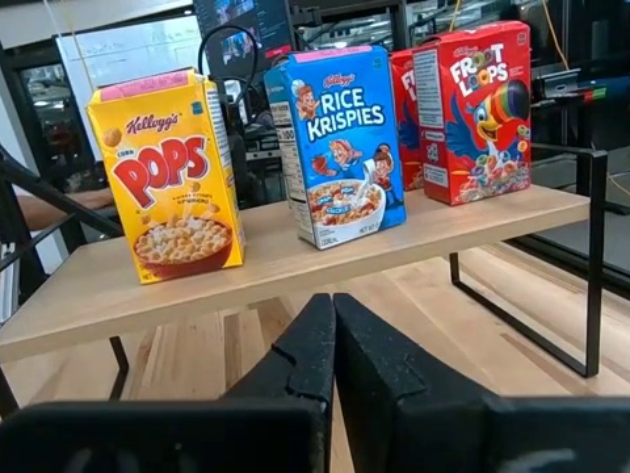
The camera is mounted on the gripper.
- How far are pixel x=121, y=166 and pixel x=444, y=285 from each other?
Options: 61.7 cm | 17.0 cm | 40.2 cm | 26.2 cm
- 40.2 cm
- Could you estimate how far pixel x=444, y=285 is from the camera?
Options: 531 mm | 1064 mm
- 531 mm
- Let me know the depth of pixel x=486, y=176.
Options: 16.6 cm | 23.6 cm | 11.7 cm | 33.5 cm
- 33.5 cm
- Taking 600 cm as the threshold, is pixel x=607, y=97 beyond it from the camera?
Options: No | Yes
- No
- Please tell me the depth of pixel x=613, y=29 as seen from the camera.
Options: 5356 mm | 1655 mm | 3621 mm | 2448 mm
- 3621 mm
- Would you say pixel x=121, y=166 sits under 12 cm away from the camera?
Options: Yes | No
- No
